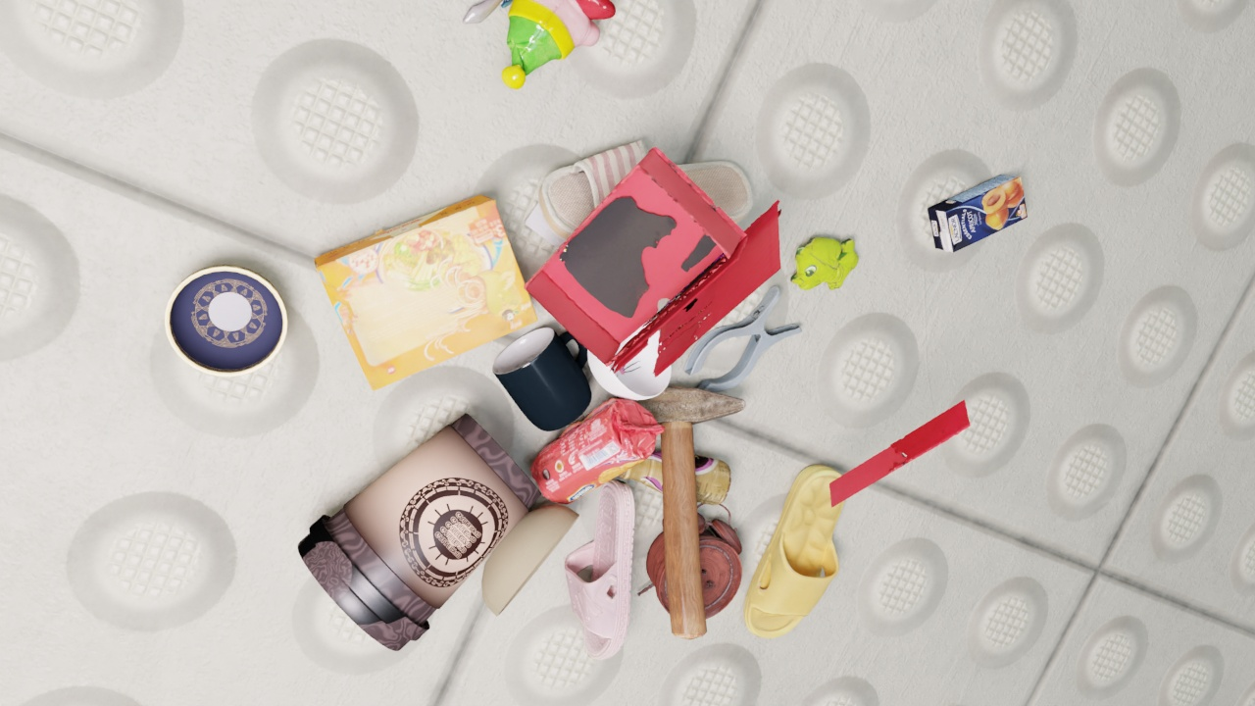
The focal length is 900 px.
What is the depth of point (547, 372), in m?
1.012
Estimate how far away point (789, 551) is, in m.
1.210
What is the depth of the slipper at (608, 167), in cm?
103.0
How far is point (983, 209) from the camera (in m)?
1.202
